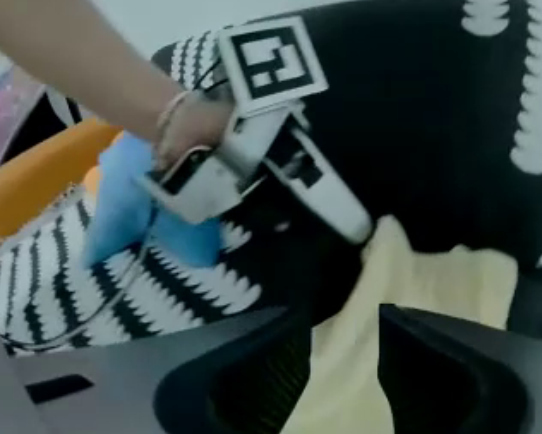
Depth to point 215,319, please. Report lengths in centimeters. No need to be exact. 28
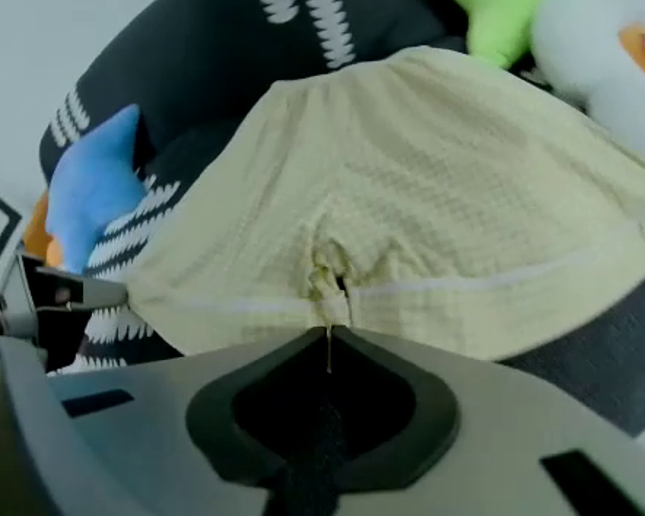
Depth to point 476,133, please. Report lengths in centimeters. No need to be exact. 14
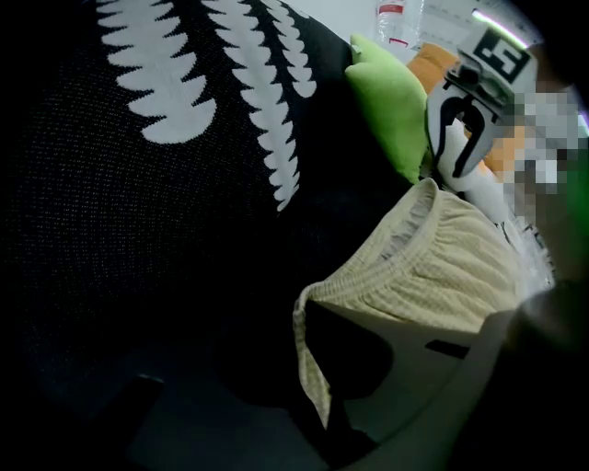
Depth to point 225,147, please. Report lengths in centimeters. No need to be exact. 8
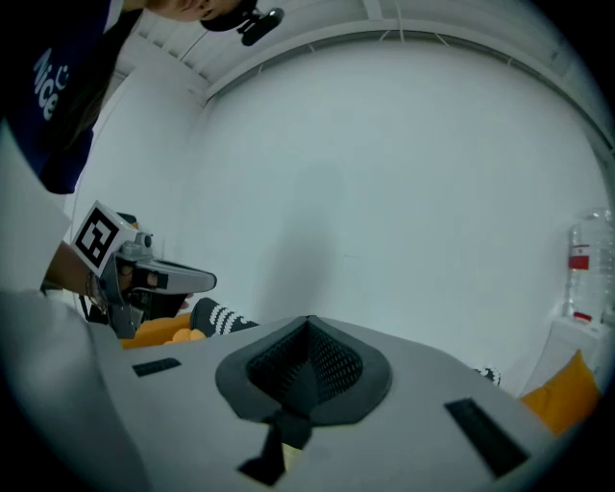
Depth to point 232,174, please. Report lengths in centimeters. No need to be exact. 80
